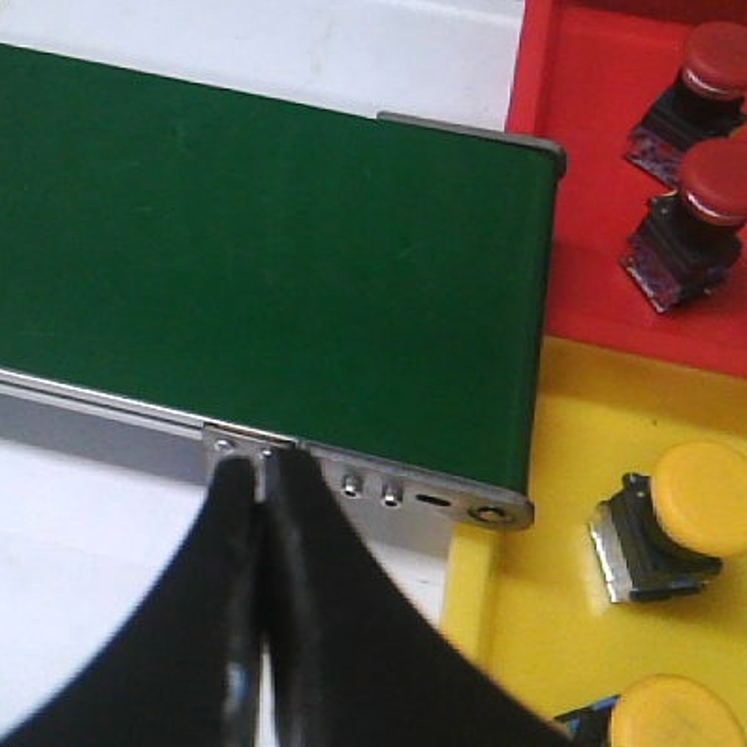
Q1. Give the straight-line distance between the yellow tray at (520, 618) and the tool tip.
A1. 10.5 inches

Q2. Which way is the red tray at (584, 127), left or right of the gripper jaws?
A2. right

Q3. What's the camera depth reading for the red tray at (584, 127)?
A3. 18.7 inches

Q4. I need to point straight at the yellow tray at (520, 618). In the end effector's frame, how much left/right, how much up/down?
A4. right by 3.6 inches, then down by 6.7 inches

